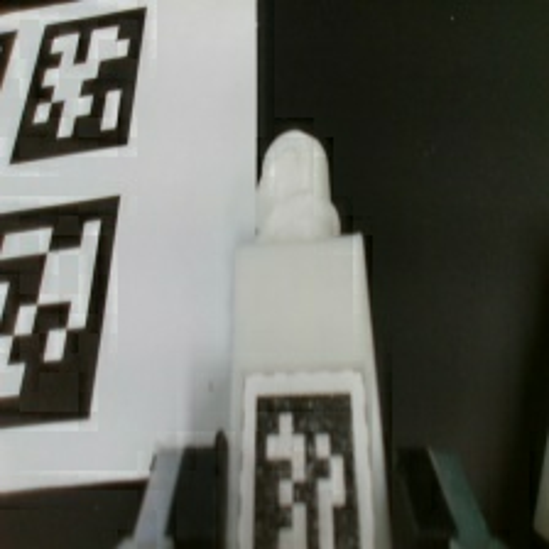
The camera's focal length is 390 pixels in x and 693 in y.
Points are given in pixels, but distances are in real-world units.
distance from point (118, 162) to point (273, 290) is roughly 89 millimeters
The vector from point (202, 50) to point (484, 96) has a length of 110 millimeters.
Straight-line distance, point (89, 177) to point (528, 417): 149 millimeters.
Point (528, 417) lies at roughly 103 millimeters from the camera.
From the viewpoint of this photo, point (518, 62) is 144 millimeters away.
